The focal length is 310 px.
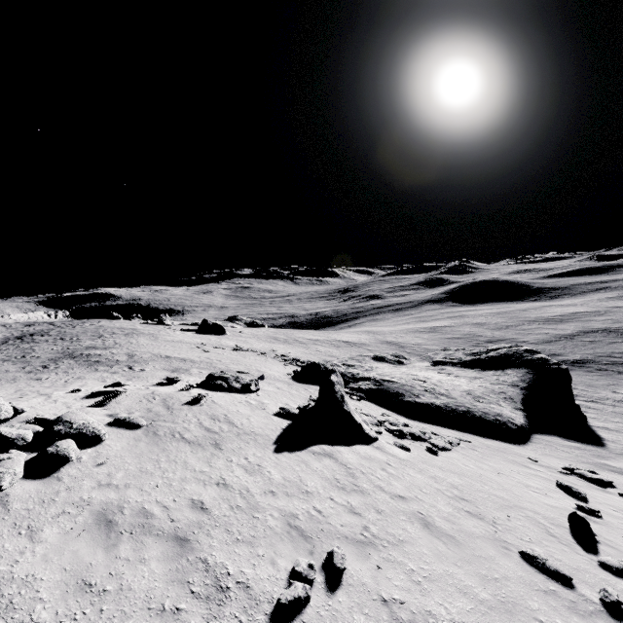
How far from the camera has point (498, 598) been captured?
277 inches

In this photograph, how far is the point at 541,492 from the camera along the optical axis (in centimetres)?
1324

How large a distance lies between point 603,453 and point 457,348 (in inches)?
1029

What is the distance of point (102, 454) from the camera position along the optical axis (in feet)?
30.7

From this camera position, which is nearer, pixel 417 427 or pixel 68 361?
pixel 417 427

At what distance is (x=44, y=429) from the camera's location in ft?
33.0

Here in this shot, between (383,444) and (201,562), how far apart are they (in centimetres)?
1015

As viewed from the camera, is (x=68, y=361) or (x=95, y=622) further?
(x=68, y=361)

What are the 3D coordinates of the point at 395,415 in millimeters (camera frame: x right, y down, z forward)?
(6209, 7644, 22969)

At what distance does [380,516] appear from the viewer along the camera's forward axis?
9.05 metres

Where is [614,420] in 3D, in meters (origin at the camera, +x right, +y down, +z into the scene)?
(27.12, 9.71, 27.86)

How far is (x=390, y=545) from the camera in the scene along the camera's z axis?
802 centimetres

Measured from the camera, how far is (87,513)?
7.11m

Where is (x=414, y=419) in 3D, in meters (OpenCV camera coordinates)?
(7.60, 7.96, 23.06)

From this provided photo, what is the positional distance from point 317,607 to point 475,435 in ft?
62.2

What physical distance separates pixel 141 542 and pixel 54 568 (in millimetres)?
1440

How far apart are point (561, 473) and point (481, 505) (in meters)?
8.87

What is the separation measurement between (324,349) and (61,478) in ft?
149

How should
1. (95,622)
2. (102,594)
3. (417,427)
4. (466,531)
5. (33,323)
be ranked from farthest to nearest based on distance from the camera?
1. (33,323)
2. (417,427)
3. (466,531)
4. (102,594)
5. (95,622)

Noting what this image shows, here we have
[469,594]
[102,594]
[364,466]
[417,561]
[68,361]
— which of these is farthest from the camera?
[68,361]

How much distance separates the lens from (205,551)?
6.75 metres

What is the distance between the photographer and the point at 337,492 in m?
9.80

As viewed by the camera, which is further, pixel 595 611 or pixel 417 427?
pixel 417 427
